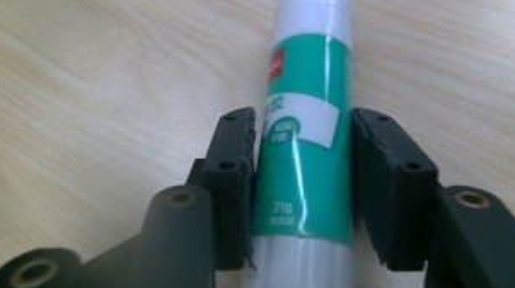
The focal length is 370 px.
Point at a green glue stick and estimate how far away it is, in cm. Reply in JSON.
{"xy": [299, 283], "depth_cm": 7.4}
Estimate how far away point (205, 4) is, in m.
0.15
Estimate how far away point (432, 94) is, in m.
0.13
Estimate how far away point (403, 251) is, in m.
0.07
